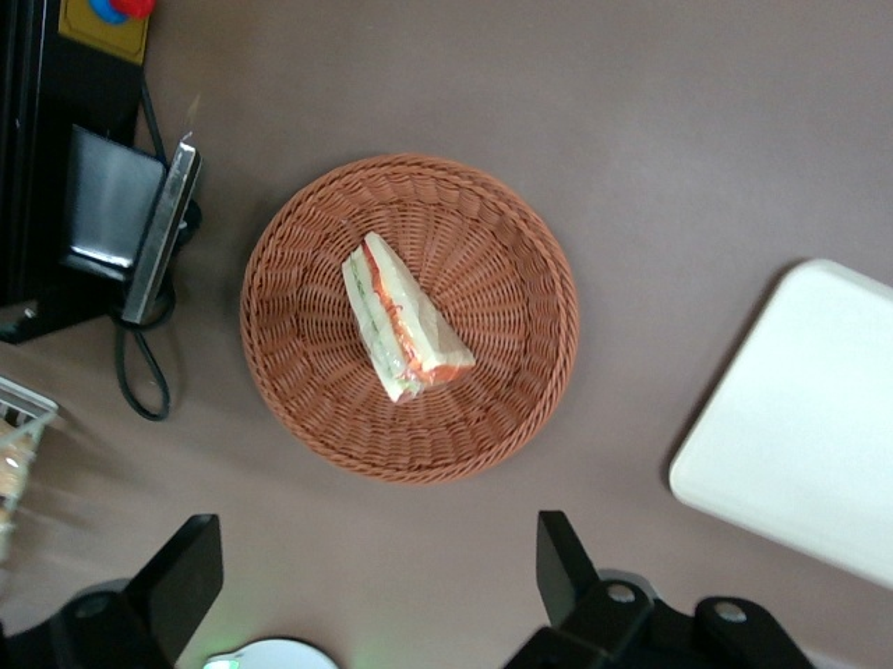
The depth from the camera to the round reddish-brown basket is 49 centimetres.
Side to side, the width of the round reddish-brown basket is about 29 centimetres.
